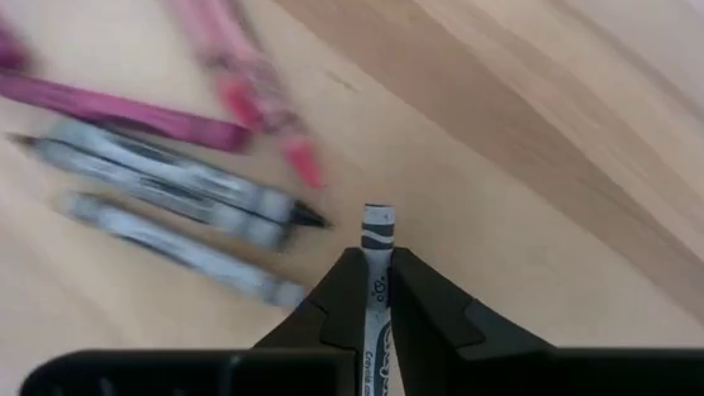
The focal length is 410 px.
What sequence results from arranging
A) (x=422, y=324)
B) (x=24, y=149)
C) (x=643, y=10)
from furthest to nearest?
(x=24, y=149) > (x=643, y=10) > (x=422, y=324)

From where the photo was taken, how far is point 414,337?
0.271ft

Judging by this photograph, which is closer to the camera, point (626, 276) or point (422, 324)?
point (422, 324)

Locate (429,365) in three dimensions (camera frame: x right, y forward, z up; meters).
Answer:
(0.014, 0.074, -0.030)

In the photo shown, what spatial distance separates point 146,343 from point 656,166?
0.158 meters

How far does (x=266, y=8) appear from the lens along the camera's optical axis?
4.70 inches

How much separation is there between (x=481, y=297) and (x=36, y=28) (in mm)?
161

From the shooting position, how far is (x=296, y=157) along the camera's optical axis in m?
0.116

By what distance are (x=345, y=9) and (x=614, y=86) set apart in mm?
77

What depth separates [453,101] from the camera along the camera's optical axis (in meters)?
0.116

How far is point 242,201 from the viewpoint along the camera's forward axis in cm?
11.6

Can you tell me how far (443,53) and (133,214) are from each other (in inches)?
4.02

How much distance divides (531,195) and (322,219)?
0.192 ft

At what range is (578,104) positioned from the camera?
112mm

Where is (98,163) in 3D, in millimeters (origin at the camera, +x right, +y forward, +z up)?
(-76, 120, 10)

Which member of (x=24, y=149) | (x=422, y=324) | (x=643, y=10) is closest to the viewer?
(x=422, y=324)

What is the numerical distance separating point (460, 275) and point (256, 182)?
6.4cm

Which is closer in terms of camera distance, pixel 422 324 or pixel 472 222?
pixel 422 324

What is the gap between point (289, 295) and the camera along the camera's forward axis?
0.387ft

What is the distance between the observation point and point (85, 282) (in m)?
0.131

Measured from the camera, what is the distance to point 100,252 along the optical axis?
13.0 cm

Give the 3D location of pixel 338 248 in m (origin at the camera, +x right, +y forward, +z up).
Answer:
(-0.004, 0.121, -0.015)

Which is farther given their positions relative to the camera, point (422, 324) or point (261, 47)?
point (261, 47)
